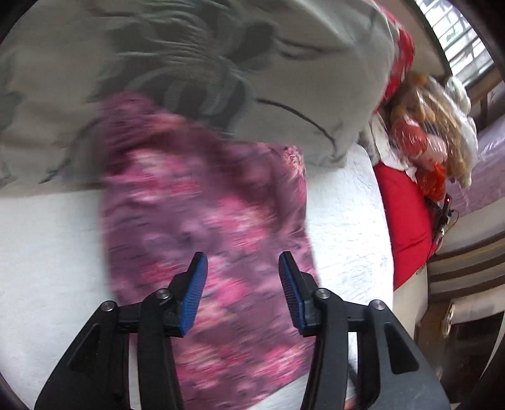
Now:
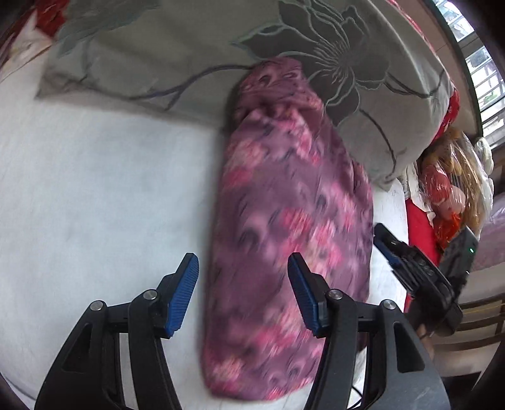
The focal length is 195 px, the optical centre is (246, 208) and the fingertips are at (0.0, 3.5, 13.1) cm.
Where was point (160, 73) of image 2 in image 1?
[49, 154]
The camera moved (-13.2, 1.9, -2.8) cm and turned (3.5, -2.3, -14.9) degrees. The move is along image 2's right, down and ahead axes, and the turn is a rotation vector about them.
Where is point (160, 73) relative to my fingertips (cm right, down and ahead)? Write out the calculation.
Match in image 1: (49, 154)
Lens distortion: too large to triangulate
Estimated depth ~ 12.6 cm
Right of the camera ~ -7.4 cm
Down from the camera ~ -11.7 cm
Offset = (right, down, depth) - fingertips = (-7.4, -11.7, 12.6) - (0.0, 3.5, 13.1) = (-7.4, -15.2, -0.5) cm
Between the fingers? no
